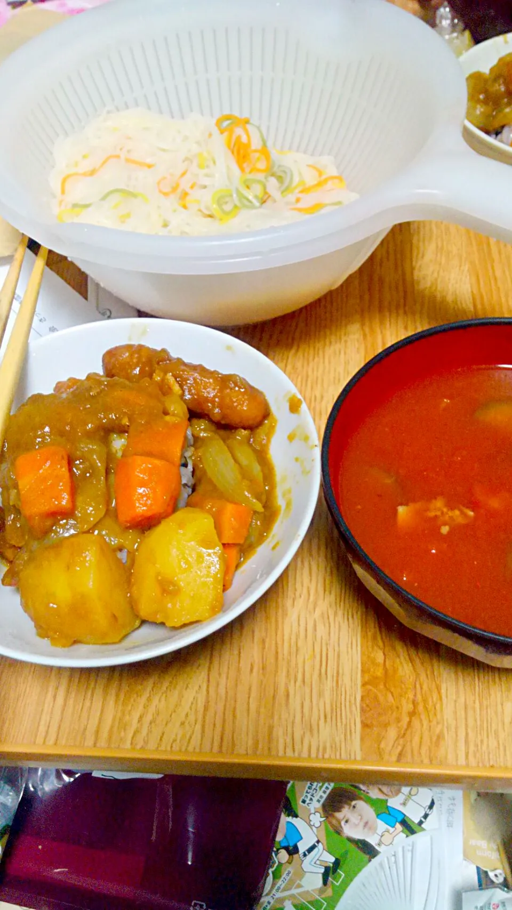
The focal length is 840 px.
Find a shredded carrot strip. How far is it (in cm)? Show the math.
Location: (100, 167)
Endpoints: (61, 180), (148, 161)
Size in the image = √((148 − 61)² + (180 − 161)²) = 89 px
Real size ≈ 5.2 cm
Distance from the camera = focal length × real size / size in the image = 840 × 5.2 / 89 = 49.1 cm
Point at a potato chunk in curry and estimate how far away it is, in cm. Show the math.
Location: (78, 593)
Endpoints: (32, 553), (127, 634)
Size in the image = √((127 − 32)² + (634 − 553)²) = 125 px
Real size ≈ 5.1 cm
Distance from the camera = focal length × real size / size in the image = 840 × 5.1 / 125 = 34.3 cm
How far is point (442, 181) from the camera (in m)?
0.381
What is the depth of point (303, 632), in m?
0.387
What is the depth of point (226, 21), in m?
0.509
